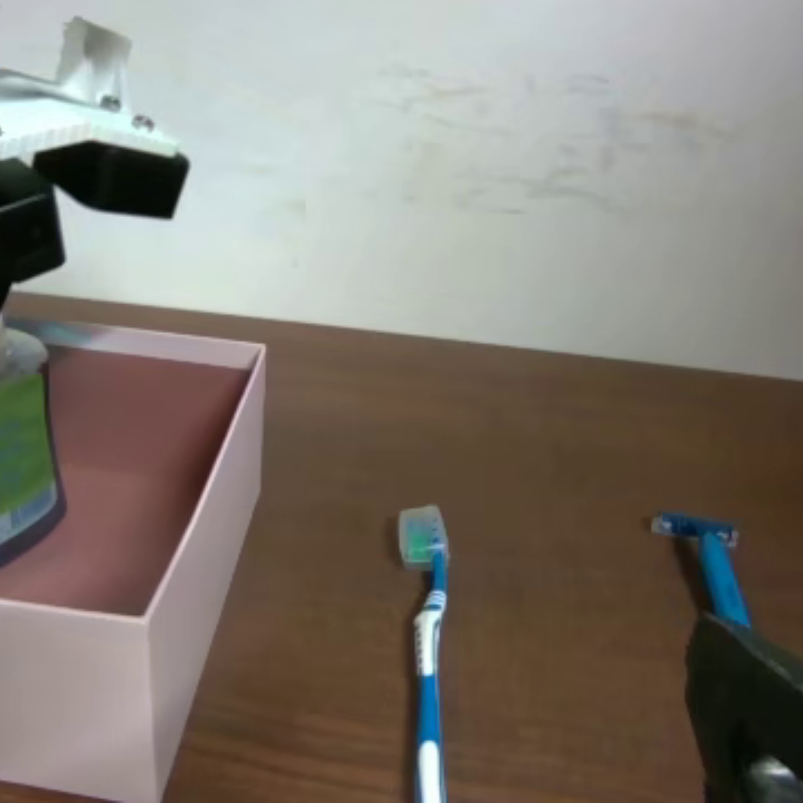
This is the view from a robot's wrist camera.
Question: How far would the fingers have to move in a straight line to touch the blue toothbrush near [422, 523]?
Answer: 28.8cm.

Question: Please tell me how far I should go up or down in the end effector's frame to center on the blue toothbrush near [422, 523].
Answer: 14.2cm down.

